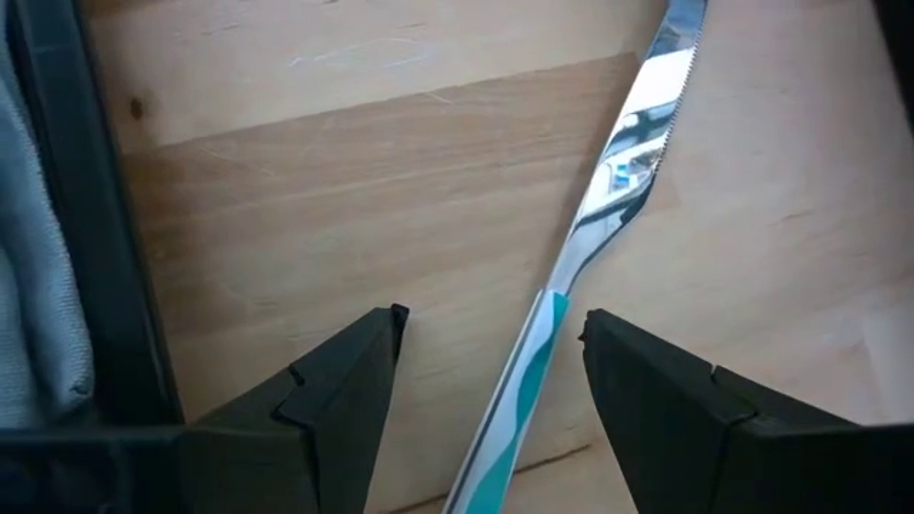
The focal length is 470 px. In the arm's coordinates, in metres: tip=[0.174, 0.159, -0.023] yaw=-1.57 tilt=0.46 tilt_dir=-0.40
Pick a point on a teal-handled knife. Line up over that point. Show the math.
Teal-handled knife: pixel (573, 271)
Spot straight below the gripper: (500, 333)
Gap right in the picture ≈ 0.013 m
Gap up in the picture ≈ 0.014 m
Picture right, in the arm's axes = (cos(yaw), sin(yaw)) = (cos(-1.57), sin(-1.57)) = (0.001, -1.000)
Picture up, in the arm's axes = (-sin(yaw), cos(yaw)) = (1.000, 0.001)
Move = gap right × picture right + gap up × picture up = 0.013 × (0.001, -1.000) + 0.014 × (1.000, 0.001) = (0.014, -0.013) m
Target = tip + move = (0.174, 0.159) + (0.014, -0.013) = (0.188, 0.146) m
Distance to move = √(0.014² + (-0.013)²) = 0.019 m
Lined up before moving (within 0.02 m)? 0.019 < 0.02, so yes
